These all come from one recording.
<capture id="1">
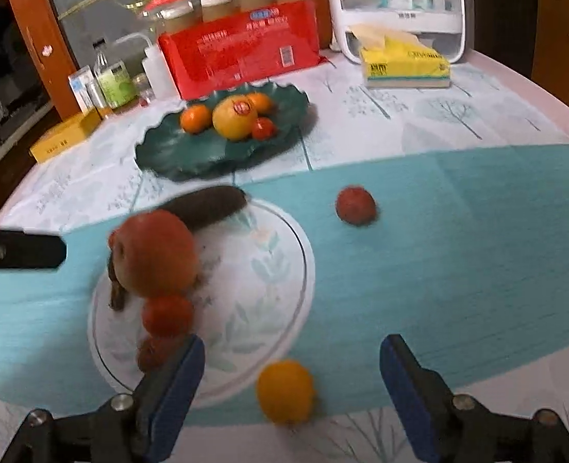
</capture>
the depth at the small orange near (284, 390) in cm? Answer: 14.5 centimetres
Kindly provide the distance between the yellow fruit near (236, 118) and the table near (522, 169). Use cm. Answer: 32.9 centimetres
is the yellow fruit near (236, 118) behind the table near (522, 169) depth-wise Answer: yep
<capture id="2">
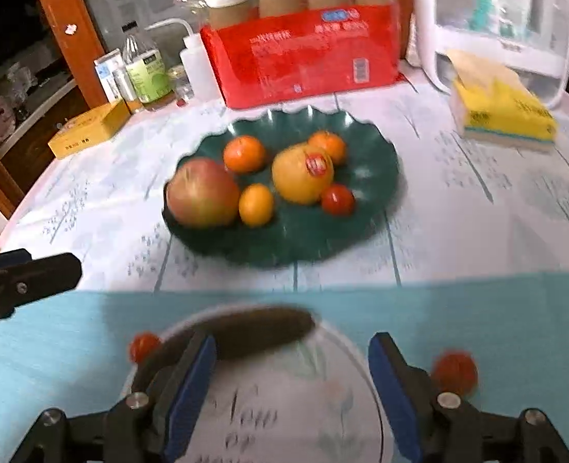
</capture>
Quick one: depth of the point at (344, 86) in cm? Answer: 45.4 centimetres
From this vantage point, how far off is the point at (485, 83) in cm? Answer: 29.6 centimetres
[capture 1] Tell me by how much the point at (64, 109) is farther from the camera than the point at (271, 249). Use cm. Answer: 46.2 centimetres
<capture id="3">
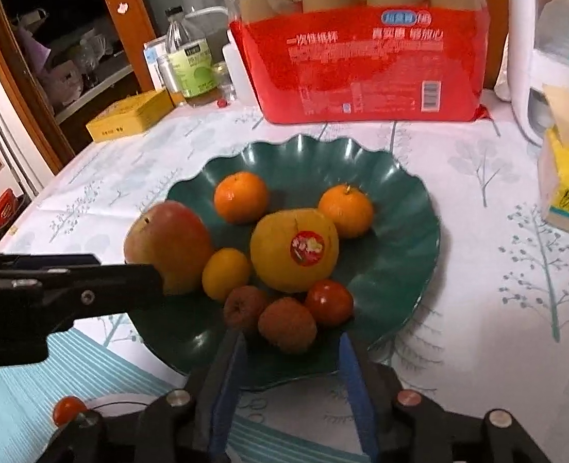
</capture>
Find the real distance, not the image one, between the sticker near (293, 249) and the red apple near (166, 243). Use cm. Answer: 8.5 centimetres
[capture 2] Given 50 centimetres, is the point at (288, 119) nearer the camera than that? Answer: yep
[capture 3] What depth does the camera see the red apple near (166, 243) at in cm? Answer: 19.6 centimetres
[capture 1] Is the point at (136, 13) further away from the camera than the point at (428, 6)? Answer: yep
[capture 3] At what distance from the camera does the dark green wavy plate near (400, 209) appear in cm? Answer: 23.1 centimetres
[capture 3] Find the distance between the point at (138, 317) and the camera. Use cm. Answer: 19.9 centimetres
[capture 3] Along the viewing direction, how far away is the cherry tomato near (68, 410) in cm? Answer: 15.5 centimetres
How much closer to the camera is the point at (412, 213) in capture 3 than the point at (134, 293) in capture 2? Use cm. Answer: 5.4 centimetres
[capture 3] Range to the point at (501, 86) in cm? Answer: 36.2 centimetres
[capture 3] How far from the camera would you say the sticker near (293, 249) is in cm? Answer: 17.5 centimetres
